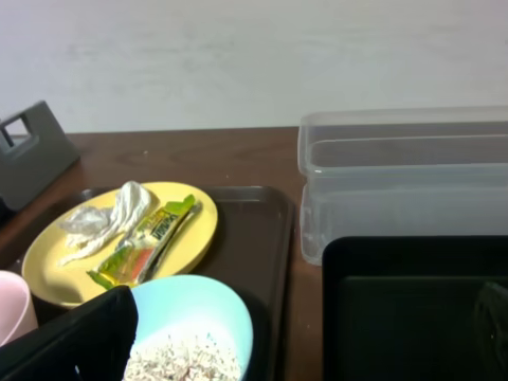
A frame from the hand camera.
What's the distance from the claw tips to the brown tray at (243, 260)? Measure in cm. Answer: 25 cm.
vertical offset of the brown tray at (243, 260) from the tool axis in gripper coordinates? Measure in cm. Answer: 13 cm down.
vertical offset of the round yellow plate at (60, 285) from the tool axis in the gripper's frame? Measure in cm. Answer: 14 cm down.
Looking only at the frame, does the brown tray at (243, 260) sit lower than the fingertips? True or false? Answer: False.
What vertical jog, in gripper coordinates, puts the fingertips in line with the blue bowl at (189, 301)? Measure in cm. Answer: 11 cm down.
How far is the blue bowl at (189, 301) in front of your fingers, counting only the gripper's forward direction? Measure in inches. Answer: 5 in.
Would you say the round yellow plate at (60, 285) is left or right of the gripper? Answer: Left.
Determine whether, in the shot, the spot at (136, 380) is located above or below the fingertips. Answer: Below.
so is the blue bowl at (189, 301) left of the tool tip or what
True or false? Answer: True.
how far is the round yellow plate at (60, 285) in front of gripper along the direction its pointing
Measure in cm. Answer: 17 cm.
